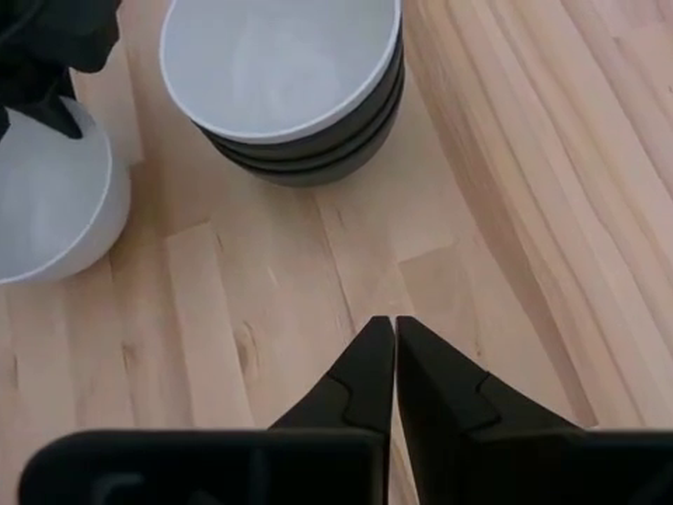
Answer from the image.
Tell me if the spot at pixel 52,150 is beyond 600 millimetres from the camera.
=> no
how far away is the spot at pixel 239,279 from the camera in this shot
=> approx. 366 millimetres
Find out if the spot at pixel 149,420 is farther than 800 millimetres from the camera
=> no
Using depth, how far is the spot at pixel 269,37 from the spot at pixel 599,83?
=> approx. 270 millimetres
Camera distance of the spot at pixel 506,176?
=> approx. 356 millimetres
